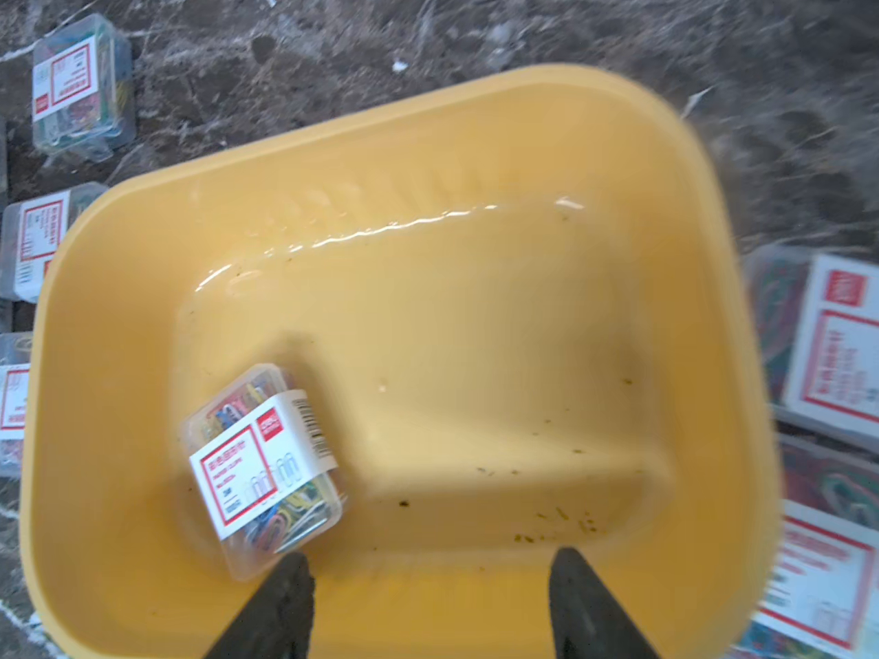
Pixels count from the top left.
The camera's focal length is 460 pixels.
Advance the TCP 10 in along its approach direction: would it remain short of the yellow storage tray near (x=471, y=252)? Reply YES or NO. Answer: NO
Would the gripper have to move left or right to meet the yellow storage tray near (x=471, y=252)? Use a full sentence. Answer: Horizontally, the yellow storage tray near (x=471, y=252) is offset from the gripper to the right.
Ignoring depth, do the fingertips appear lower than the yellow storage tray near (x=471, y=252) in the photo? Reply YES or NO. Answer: YES.
